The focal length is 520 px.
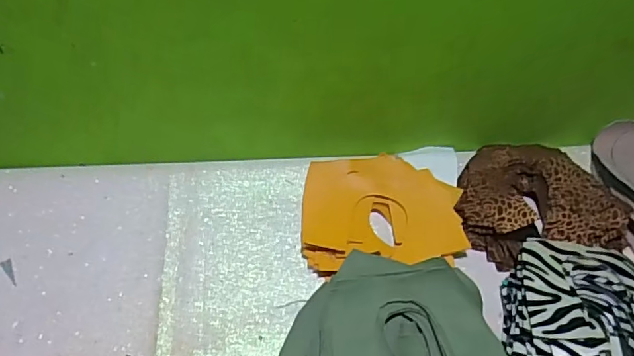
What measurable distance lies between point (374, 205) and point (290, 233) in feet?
0.353

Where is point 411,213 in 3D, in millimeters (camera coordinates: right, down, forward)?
(112, 42, 621)

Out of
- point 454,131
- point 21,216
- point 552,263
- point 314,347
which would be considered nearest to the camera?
point 314,347

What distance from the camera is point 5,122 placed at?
1.935ft

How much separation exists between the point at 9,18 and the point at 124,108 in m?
0.144

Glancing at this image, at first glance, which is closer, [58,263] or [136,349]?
[136,349]

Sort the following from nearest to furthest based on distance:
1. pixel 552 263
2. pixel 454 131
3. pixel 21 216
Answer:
pixel 552 263 < pixel 21 216 < pixel 454 131

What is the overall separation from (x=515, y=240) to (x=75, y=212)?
512mm

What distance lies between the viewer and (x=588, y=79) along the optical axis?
64.3cm

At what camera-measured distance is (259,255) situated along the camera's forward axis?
0.588 metres

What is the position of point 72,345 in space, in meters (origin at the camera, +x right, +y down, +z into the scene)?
(-0.236, 0.162, 0.504)

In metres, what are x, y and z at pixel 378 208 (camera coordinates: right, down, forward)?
(0.074, 0.037, 0.630)

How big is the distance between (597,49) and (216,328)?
0.535 m

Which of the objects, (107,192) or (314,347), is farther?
(107,192)

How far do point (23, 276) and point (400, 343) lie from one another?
0.396 metres

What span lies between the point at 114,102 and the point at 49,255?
184 mm

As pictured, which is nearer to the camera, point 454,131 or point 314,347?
point 314,347

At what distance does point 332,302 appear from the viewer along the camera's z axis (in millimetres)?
490

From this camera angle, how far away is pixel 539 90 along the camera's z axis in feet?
2.145

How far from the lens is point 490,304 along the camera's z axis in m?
0.567

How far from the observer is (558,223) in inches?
24.64

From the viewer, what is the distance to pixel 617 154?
68.5 cm

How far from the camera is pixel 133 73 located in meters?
0.587
